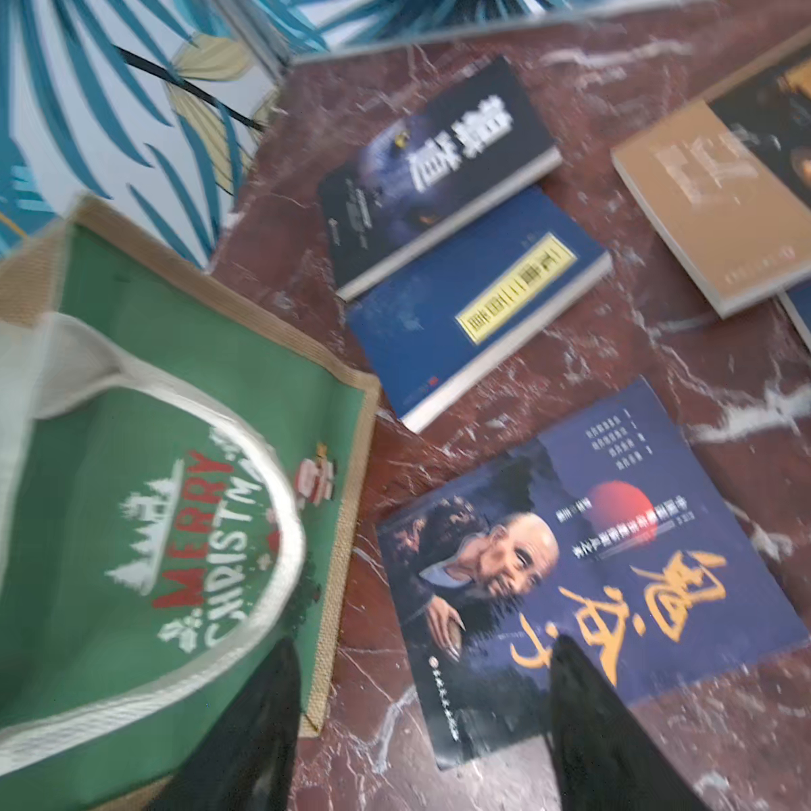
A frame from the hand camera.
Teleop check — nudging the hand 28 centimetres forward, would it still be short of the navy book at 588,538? no
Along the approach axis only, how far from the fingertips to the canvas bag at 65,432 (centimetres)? around 10 centimetres
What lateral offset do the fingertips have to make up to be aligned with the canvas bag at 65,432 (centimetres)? left by 15 centimetres
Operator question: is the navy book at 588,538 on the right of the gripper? yes
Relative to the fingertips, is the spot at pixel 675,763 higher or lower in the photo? lower
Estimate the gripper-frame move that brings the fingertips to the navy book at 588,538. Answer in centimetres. right by 10 centimetres, down by 11 centimetres, forward by 15 centimetres
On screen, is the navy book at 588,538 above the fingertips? yes
